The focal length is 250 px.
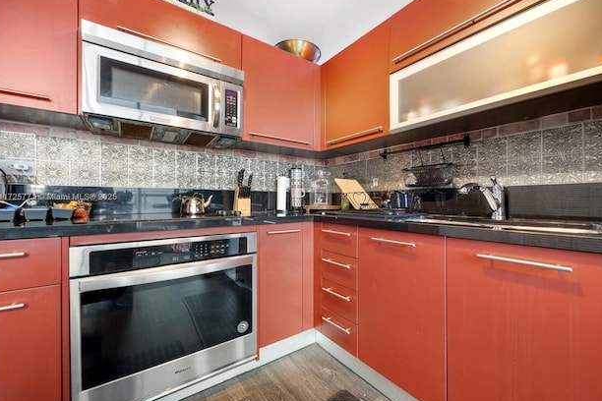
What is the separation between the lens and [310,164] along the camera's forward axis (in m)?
2.38

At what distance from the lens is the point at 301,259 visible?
163 cm

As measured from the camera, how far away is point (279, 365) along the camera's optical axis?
1521 mm

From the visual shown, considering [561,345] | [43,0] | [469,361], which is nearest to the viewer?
[561,345]

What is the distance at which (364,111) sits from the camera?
66.7 inches

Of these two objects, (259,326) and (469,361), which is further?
(259,326)

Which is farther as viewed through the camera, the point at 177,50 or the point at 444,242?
the point at 177,50

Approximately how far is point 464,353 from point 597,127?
3.71 feet

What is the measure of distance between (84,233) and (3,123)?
92cm

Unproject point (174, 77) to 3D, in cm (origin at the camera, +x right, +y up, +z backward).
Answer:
(-71, 69, -140)

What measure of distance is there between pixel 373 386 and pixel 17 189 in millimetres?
2129

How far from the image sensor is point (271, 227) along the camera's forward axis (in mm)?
1495

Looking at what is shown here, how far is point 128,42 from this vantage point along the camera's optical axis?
126cm

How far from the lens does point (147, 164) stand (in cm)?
164

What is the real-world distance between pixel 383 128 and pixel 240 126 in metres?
0.92

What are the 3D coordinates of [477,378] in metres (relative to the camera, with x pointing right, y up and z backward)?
(0.65, -0.65, -0.91)

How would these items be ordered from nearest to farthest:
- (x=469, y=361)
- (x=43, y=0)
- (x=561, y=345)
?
(x=561, y=345) → (x=469, y=361) → (x=43, y=0)

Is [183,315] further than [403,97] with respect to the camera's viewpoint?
No

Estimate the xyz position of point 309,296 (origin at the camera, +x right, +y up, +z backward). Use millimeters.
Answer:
(57, -641, -1672)

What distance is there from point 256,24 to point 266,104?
764 mm

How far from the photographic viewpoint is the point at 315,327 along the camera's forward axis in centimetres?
171

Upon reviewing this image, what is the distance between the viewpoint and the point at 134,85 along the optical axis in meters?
1.32

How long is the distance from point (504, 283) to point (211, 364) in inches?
53.9
